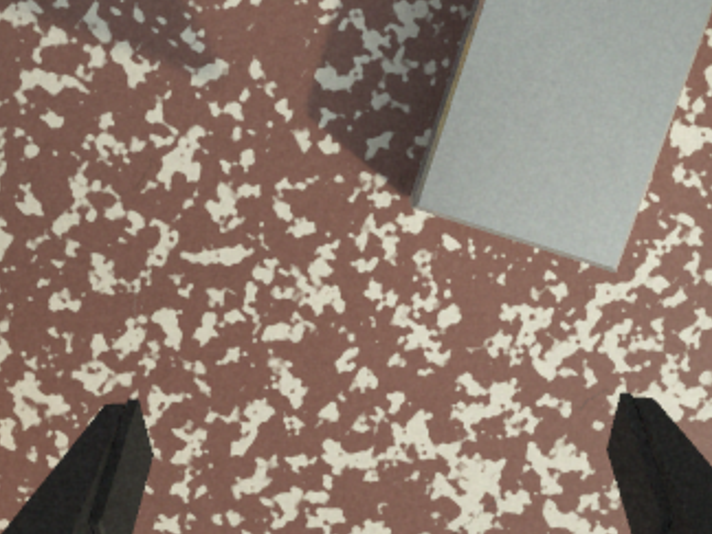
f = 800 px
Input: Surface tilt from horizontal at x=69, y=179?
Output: 0 deg.
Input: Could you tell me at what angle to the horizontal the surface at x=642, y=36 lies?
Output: 0 deg.
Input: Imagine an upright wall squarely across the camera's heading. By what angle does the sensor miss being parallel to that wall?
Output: 79 deg.
